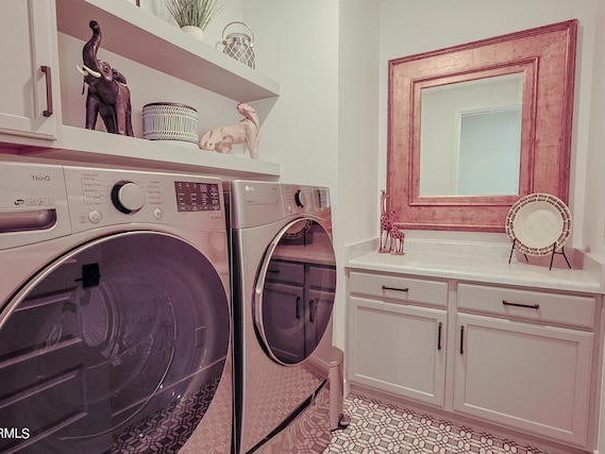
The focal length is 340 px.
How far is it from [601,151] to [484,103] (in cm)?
70

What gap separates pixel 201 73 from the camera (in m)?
1.64

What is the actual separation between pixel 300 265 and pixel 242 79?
3.38ft

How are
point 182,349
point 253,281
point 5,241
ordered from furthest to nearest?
point 253,281
point 182,349
point 5,241

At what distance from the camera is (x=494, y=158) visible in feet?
6.72

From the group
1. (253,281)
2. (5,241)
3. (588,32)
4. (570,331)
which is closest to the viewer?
(5,241)

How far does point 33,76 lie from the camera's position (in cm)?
87

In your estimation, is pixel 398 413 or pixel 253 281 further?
pixel 398 413

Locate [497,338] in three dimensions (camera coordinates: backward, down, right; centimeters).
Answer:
(-159, 52, 90)

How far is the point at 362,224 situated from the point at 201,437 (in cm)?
151

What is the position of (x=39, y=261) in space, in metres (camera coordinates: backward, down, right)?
(-0.59, 0.06, -0.47)

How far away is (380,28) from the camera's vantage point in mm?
2343

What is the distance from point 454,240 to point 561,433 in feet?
3.54

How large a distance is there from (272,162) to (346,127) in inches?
18.4

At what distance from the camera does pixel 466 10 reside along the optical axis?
6.88 feet

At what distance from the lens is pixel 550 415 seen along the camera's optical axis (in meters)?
1.52

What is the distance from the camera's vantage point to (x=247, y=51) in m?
1.76

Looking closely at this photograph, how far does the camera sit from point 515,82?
6.57 ft

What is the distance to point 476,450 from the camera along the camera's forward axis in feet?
5.22

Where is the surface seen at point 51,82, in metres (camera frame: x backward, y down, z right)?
(-0.90, -0.40, -0.69)

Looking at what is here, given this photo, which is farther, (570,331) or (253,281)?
(570,331)

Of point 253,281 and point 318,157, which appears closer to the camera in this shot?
point 253,281

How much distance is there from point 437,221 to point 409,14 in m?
1.39
